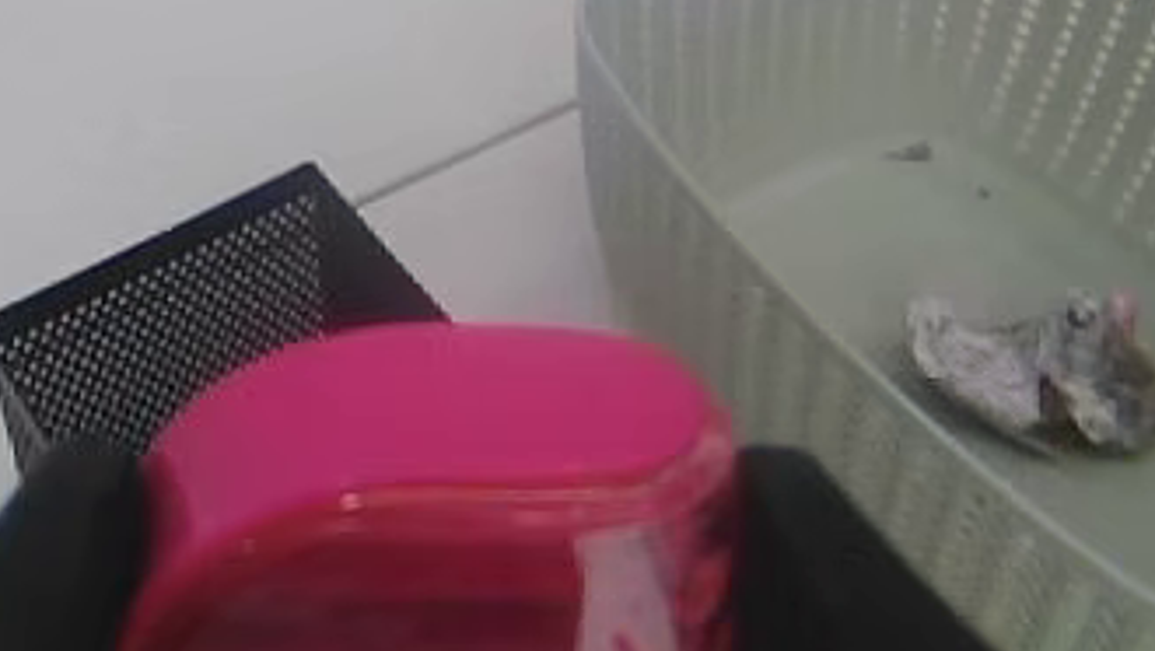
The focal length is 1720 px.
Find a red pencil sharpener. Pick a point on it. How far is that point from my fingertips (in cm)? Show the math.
Where the fingertips would meet: pixel (429, 571), depth ≈ 12.0 cm
Red pencil sharpener: pixel (432, 631), depth ≈ 10.3 cm
Ahead = object depth - fingertip depth = 10.3 - 12.0 = -1.7 cm
Right of the fingertips ≈ 0.0 cm
Down from the fingertips ≈ -0.1 cm
Total distance = √(ahead² + right² + down²) = √((-1.7)² + 0.0² + (-0.1)²) = 1.7 cm
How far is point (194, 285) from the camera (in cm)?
33.1
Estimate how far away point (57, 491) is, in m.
0.11
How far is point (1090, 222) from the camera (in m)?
0.46
